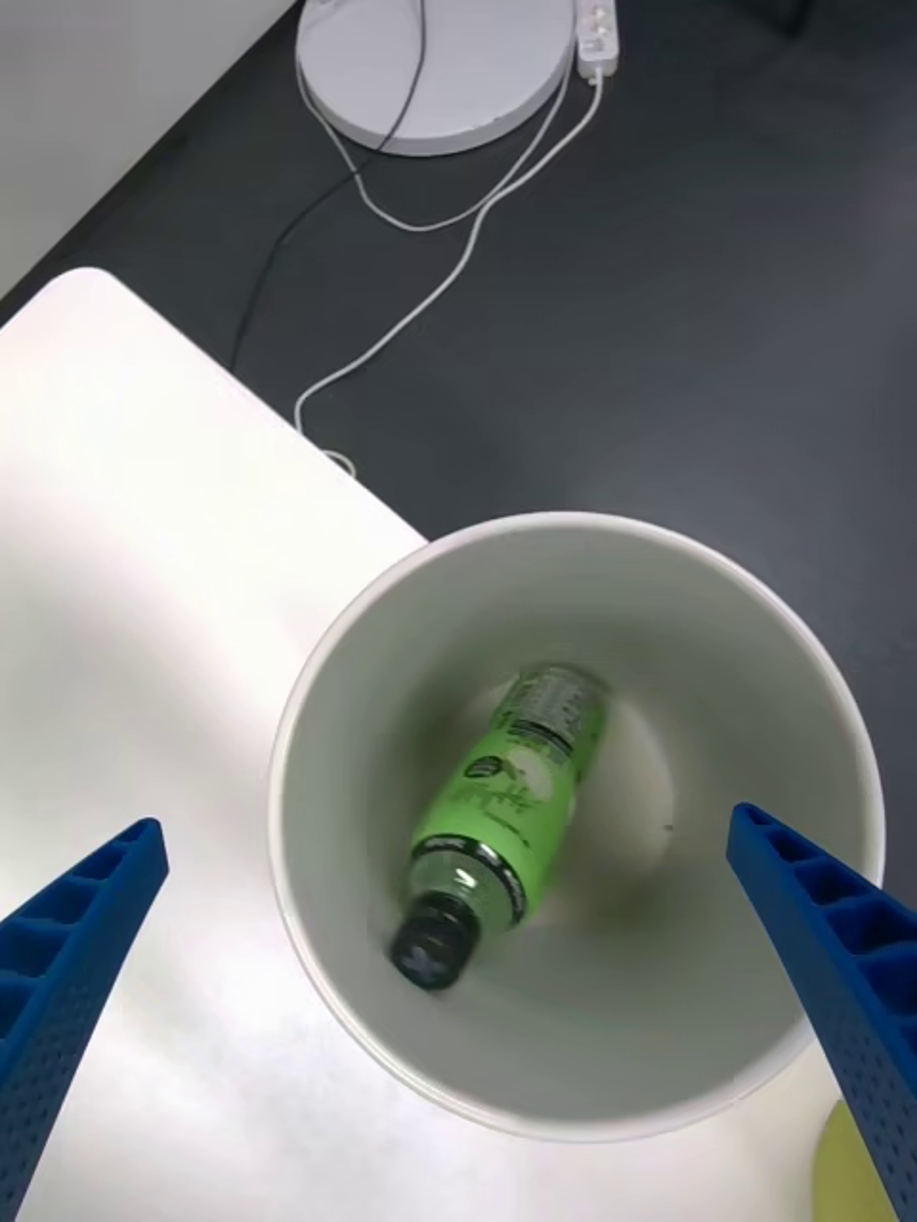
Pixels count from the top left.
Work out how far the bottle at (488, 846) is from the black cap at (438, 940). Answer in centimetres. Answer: 4.2 cm.
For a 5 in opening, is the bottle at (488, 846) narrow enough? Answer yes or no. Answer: Yes.
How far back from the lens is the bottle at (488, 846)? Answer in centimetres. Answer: 30.9 cm.
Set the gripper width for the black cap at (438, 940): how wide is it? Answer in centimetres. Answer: 3.0 cm.
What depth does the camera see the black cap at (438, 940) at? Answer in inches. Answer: 11.3 in.
